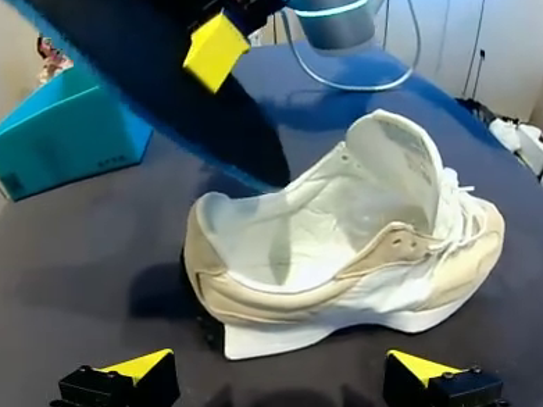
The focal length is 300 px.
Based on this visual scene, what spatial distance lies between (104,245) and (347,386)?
297 millimetres

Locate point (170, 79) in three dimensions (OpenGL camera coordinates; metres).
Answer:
(-0.038, 0.047, -0.099)

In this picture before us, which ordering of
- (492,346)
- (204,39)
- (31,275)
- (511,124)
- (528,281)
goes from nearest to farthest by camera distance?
(204,39) → (492,346) → (528,281) → (31,275) → (511,124)

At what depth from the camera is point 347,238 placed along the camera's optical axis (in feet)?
0.79

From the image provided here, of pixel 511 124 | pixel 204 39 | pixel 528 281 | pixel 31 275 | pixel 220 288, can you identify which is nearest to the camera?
pixel 204 39

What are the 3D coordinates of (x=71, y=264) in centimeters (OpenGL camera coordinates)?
(-24.0, -6.4, -28.7)

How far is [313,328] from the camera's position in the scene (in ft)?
0.63

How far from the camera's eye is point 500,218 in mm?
213

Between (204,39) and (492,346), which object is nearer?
(204,39)

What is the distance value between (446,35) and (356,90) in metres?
1.95

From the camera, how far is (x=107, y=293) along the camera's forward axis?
10.08 inches

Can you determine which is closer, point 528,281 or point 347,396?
point 347,396

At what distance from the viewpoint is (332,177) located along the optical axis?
0.682 feet

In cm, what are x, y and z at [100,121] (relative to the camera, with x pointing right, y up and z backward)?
(-24.1, 12.4, -35.8)

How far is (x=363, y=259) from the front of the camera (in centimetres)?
15.1

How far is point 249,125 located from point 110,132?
1.068 feet

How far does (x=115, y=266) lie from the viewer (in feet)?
0.92

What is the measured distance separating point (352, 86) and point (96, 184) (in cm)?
51.6

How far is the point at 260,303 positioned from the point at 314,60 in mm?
752

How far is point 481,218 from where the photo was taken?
0.20m

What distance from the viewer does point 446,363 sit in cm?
18.3

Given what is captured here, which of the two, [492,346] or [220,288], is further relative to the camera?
[492,346]

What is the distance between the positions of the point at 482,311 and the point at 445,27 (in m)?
2.34
